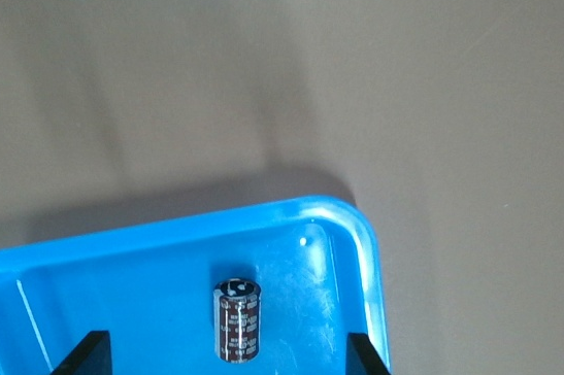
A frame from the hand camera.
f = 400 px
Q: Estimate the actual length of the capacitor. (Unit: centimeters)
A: about 5.4 centimeters
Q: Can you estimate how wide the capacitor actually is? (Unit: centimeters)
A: about 2.8 centimeters
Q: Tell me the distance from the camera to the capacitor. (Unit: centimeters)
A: about 24.7 centimeters
